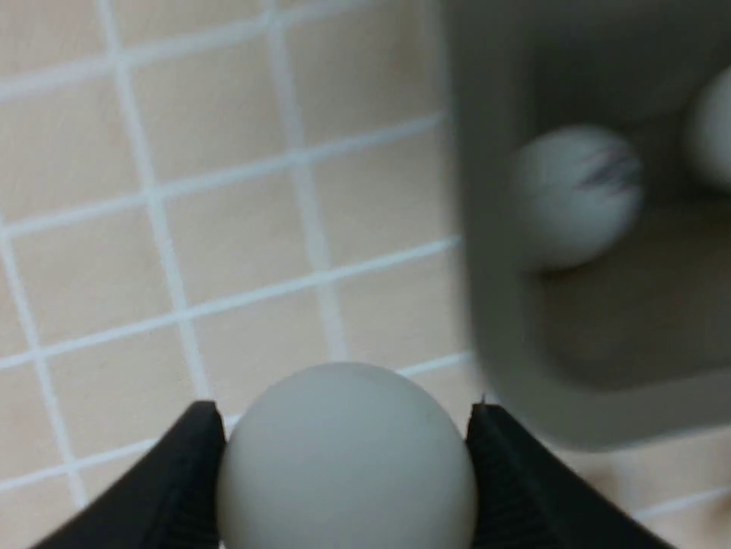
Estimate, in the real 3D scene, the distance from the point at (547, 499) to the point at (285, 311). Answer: roughly 157 millimetres
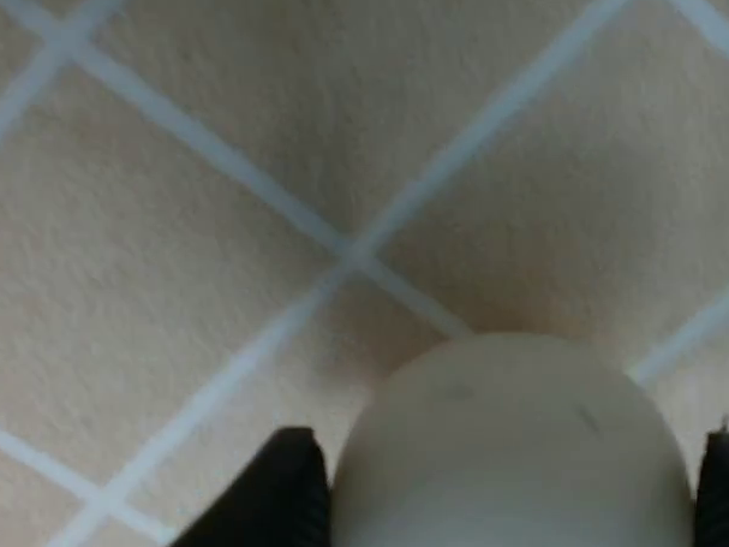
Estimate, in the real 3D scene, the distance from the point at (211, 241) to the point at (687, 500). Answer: roughly 60 millimetres
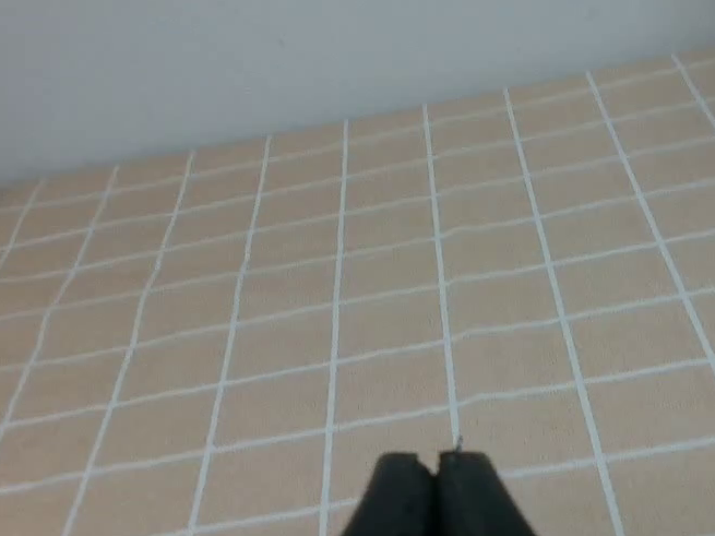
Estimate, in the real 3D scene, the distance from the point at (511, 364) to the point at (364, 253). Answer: roughly 114 millimetres
